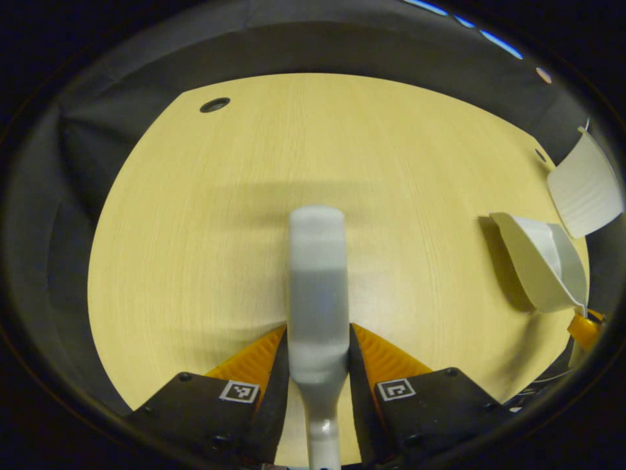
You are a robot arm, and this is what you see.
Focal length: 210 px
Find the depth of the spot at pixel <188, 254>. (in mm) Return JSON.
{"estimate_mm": 171}
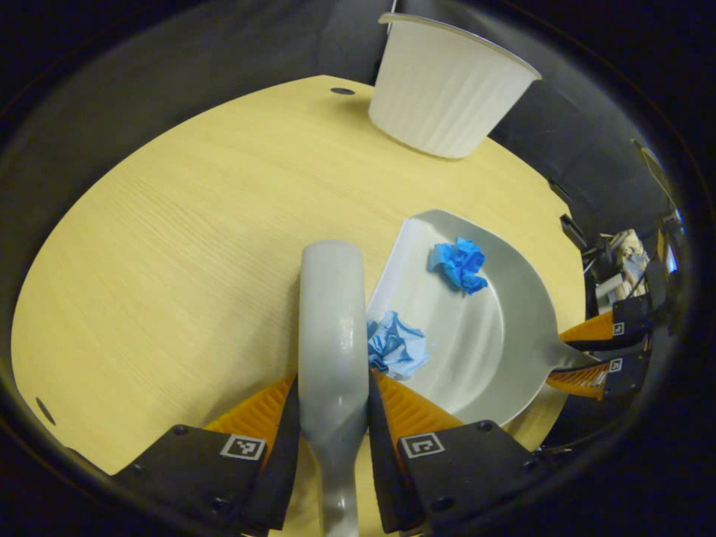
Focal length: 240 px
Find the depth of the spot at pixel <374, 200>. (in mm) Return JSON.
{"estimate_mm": 269}
